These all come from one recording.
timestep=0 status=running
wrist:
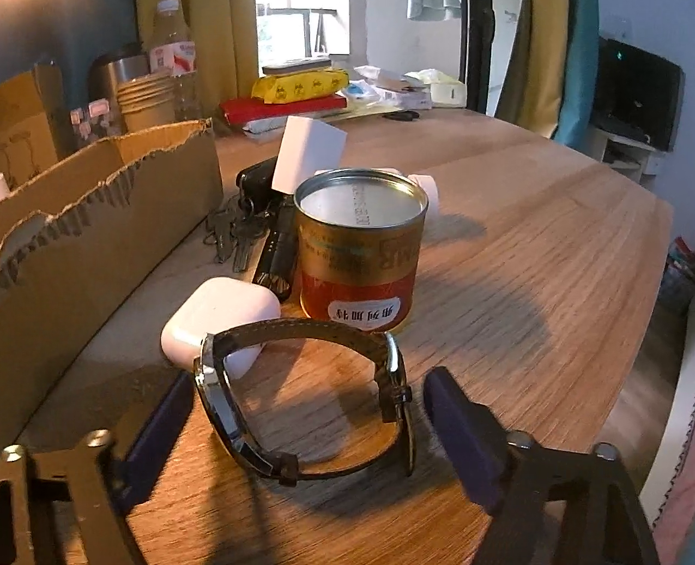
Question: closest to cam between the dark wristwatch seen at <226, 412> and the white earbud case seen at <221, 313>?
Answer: The dark wristwatch.

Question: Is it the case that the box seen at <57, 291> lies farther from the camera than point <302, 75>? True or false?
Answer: False.

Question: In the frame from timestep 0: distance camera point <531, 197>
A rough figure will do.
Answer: About 275 millimetres from the camera.

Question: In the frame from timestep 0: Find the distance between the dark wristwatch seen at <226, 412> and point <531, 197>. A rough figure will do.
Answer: Approximately 304 millimetres.

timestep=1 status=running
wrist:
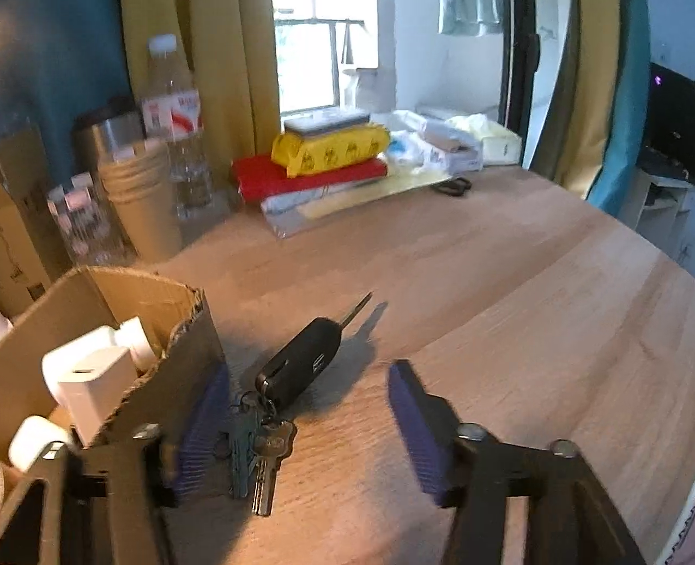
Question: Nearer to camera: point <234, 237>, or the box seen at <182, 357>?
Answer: The box seen at <182, 357> sits closer.

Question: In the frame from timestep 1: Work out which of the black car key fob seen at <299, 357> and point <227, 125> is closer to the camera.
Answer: The black car key fob seen at <299, 357>.

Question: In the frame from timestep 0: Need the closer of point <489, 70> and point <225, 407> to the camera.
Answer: Point <225, 407> is in front.

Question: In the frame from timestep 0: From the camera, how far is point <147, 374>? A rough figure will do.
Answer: Its depth is about 132 millimetres.

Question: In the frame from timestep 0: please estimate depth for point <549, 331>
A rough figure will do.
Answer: Point <549, 331> sits about 156 millimetres away.

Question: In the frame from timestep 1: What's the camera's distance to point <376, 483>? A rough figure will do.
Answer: Somewhere near 153 millimetres.

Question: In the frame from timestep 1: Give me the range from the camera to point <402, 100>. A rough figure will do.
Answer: About 2059 millimetres from the camera.

